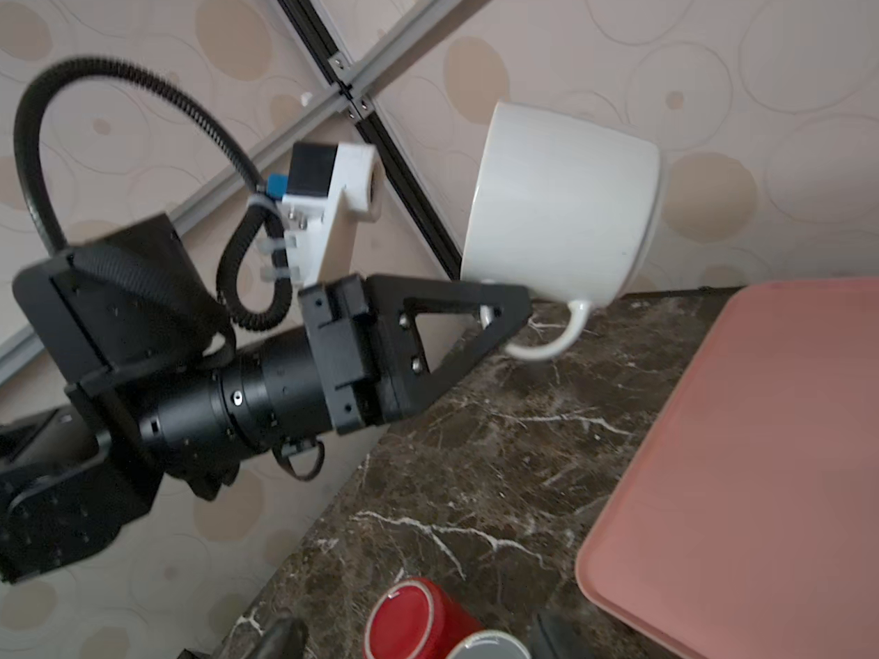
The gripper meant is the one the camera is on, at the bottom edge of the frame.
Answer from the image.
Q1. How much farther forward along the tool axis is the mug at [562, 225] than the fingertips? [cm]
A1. 14.9

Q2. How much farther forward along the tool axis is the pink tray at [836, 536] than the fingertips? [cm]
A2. 17.7

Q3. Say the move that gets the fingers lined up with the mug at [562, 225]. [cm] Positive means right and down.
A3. [+6.7, -4.8]

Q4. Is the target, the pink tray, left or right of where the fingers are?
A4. right

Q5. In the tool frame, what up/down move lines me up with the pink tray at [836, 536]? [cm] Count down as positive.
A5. +15.5

